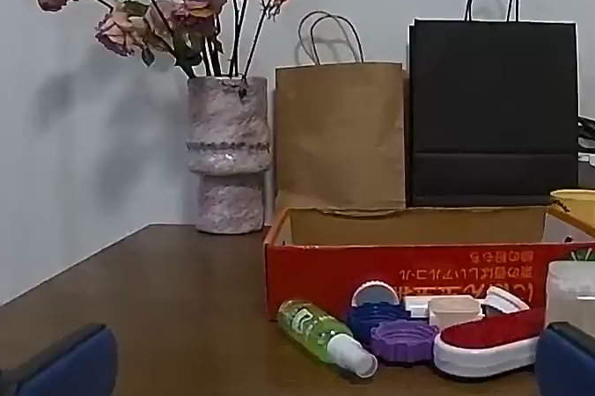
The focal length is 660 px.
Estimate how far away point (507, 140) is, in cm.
94.9
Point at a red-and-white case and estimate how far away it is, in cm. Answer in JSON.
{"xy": [485, 344], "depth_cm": 44.1}
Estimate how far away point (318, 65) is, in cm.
103.4
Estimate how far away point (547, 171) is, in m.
0.94
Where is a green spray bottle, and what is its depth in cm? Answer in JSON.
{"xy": [322, 335], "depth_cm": 47.7}
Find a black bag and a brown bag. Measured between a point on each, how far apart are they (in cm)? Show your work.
Black bag: pixel (495, 112), depth ~ 94.9 cm
Brown bag: pixel (337, 143), depth ~ 101.7 cm
Difference across the image ~ 23.6 cm
Depth difference = 101.7 - 94.9 = 6.8 cm
Distance = sqrt(difference across the image**2 + depth difference**2) = sqrt(23.6**2 + 6.8**2) = 24.6 cm
